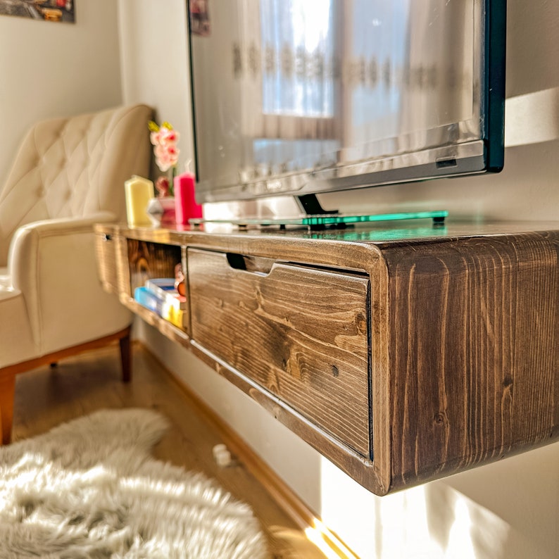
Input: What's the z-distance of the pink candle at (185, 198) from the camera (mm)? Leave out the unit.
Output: 2051
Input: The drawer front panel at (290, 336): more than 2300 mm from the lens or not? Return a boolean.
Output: False
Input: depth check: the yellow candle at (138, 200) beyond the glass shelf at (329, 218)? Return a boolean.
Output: True
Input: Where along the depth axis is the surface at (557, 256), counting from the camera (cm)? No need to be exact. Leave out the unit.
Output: 104
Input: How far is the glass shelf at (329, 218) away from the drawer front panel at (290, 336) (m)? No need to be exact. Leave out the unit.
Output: 0.23
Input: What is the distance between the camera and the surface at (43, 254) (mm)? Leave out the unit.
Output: 2185
